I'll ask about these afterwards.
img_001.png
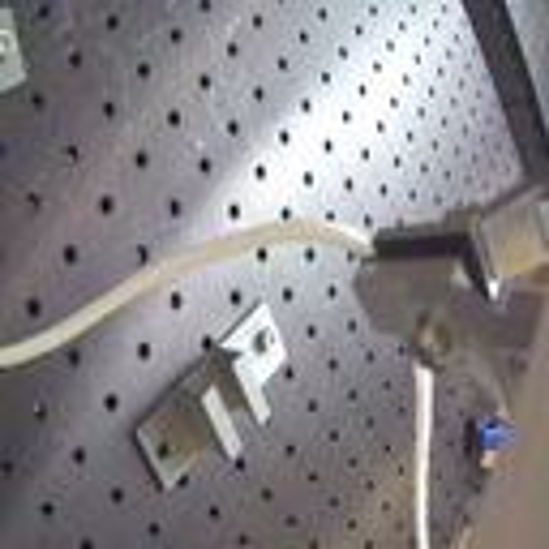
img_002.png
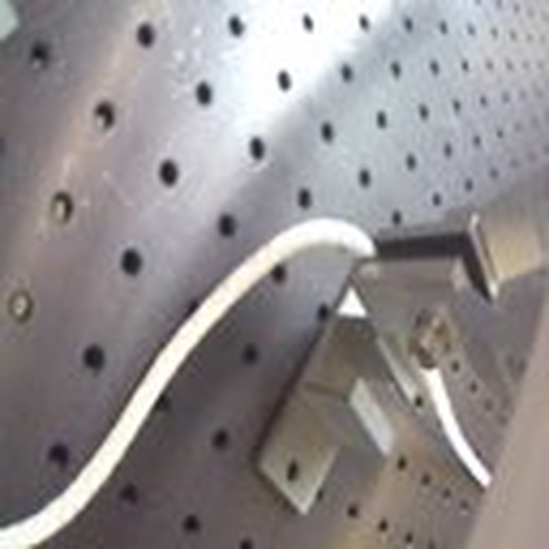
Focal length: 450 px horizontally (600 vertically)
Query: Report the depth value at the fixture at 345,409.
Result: 14.8 cm
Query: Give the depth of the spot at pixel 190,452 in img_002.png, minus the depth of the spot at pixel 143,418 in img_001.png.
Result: -6.3 cm
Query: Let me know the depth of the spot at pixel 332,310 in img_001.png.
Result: 27.5 cm
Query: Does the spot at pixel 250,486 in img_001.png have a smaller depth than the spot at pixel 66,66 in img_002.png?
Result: No
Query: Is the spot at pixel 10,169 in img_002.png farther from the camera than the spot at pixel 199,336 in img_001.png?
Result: No
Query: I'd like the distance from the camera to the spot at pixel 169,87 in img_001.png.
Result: 21.2 cm
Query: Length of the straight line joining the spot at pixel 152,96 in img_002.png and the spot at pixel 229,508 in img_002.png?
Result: 10.6 cm
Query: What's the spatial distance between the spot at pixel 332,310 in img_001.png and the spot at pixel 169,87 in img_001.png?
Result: 13.7 cm
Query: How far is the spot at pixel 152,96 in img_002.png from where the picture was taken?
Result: 13.1 cm
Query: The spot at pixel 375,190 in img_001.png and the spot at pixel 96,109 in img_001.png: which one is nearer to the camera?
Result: The spot at pixel 96,109 in img_001.png
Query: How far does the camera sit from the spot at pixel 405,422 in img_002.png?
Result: 20.4 cm
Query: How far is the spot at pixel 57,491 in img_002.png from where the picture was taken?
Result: 11.5 cm
